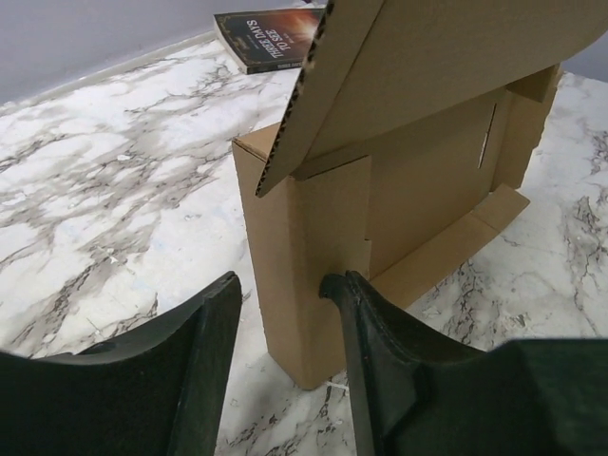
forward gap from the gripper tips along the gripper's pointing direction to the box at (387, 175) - 2.2 in.
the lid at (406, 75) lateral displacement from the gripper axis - Right by 1.4 in.
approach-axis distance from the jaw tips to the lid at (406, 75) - 0.6 in.
